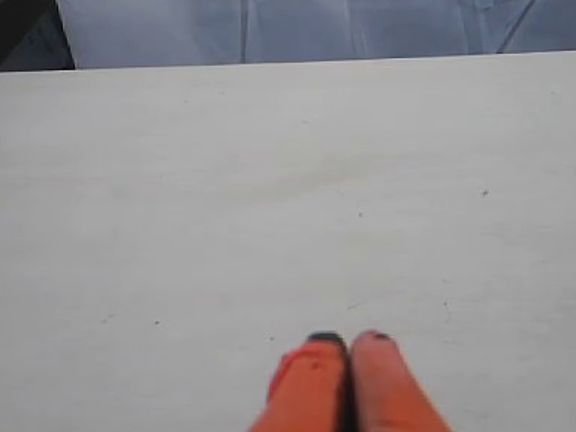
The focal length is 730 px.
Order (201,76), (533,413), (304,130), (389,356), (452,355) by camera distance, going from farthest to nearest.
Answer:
(201,76) > (304,130) > (452,355) > (533,413) > (389,356)

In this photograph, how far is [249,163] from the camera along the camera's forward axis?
1.774ft

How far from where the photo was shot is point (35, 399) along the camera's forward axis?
0.371 meters

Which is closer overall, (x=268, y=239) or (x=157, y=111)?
(x=268, y=239)

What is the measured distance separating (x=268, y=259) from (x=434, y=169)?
0.471 feet

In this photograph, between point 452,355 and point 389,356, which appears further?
point 452,355

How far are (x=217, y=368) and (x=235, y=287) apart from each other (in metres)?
0.061

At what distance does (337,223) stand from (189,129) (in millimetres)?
184

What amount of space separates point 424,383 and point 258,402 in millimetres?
79

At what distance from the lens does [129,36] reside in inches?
32.31

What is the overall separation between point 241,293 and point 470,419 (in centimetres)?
14.8

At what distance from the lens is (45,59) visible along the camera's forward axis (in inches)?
37.69

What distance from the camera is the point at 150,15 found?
0.805 meters

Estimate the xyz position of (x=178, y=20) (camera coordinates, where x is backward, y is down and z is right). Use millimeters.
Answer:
(-808, -213, -118)

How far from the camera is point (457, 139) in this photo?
542 mm

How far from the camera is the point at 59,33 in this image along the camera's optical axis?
928mm

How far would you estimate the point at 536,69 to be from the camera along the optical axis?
2.072ft

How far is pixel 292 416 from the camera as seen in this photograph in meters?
0.089

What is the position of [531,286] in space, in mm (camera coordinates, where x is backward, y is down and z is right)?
(-399, 39, 134)

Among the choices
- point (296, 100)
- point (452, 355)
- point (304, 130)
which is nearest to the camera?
point (452, 355)

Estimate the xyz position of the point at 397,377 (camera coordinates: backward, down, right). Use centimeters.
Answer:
(-10.0, 2.2, 1.5)

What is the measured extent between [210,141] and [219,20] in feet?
0.924

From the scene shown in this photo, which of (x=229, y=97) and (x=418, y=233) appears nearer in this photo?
(x=418, y=233)
